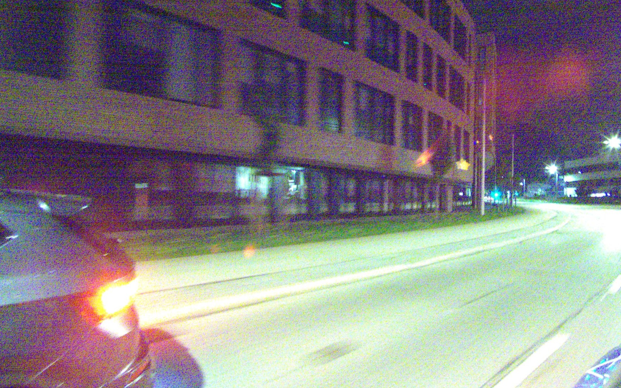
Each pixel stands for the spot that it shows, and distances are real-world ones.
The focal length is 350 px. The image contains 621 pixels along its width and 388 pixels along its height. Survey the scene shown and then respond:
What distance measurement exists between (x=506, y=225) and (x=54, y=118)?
18002mm

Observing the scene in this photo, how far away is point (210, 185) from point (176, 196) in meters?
2.69

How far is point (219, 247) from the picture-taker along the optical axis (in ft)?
30.3

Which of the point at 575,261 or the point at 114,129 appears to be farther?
the point at 114,129

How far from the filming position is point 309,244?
10.1 m

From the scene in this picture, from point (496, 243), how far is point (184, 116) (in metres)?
10.9

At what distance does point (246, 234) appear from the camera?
11.1 meters

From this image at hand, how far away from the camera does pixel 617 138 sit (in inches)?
1728

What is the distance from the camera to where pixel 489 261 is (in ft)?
27.7

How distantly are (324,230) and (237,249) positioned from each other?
3835 millimetres

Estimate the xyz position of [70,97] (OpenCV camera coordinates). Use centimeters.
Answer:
(-680, -263, 1013)

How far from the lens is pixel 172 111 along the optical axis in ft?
39.1

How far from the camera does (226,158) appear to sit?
15.2 meters

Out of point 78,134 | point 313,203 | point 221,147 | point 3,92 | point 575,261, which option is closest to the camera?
point 575,261

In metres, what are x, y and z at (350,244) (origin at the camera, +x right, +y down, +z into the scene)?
(1.13, 1.36, 9.87)

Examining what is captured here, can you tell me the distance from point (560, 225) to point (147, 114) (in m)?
19.6

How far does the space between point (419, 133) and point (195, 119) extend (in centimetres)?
1564

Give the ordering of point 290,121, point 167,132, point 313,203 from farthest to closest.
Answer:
point 313,203 → point 290,121 → point 167,132

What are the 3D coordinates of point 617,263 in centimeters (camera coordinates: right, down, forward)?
(690, 151, 791)

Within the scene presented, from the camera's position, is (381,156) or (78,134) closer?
(78,134)

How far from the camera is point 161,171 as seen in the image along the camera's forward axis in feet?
49.3

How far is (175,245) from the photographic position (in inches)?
351
